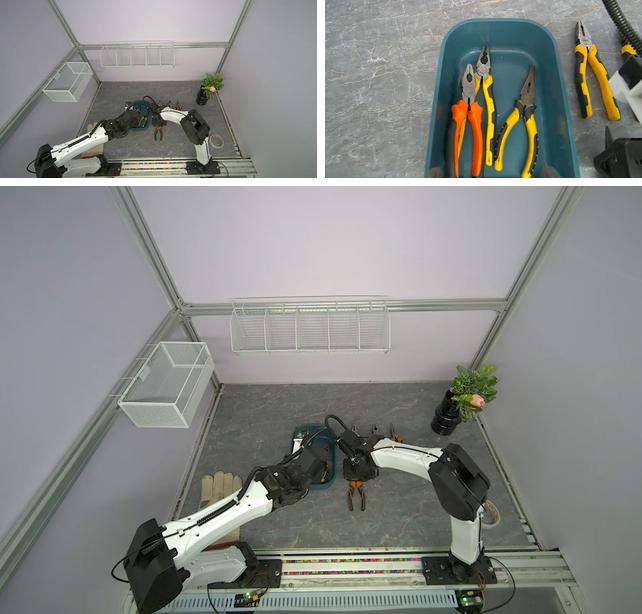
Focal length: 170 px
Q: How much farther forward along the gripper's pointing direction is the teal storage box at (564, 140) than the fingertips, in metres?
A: 0.093
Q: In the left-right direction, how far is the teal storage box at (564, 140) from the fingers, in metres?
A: right: 0.092
